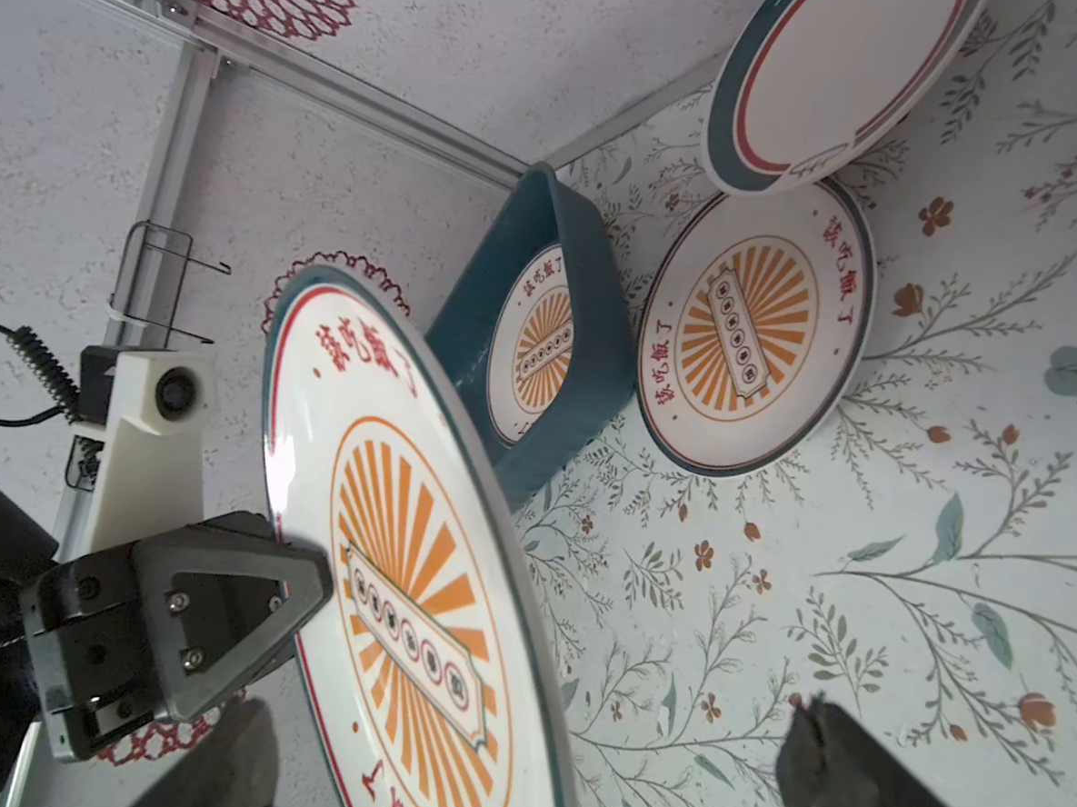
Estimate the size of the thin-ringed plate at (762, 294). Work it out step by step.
Real size ≈ 16.4 cm
Edge pixels: (740, 199), (772, 459)
Size in pixels = √((772 - 740)² + (459 - 199)²) = 262 px
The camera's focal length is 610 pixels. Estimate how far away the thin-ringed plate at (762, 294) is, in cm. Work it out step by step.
Depth = focal length · real size / size in pixels = 610 · 16.4 / 262 = 38.2 cm
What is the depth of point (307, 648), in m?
0.23
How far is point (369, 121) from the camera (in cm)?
70.8
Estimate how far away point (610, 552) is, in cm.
45.7
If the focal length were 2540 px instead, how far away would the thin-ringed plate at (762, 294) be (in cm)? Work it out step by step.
Depth = focal length · real size / size in pixels = 2540 · 16.4 / 262 = 159.0 cm
